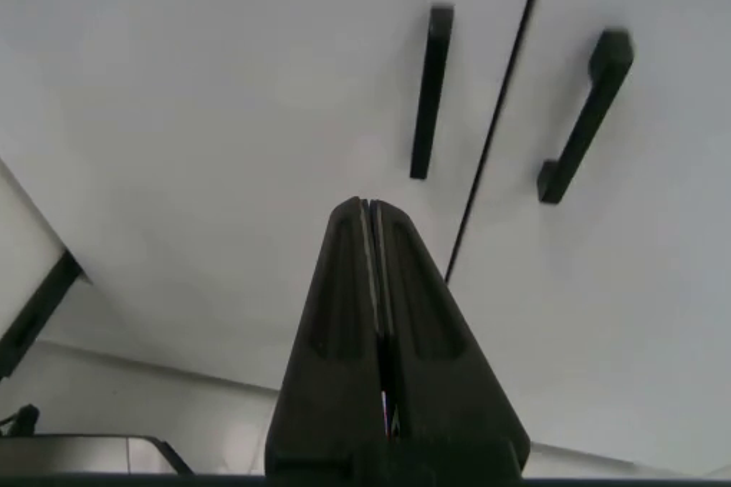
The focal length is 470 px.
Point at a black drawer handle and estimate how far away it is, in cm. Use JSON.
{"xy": [614, 55], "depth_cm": 21.9}
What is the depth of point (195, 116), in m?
0.313
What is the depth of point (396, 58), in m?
0.255
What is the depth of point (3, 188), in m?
0.432
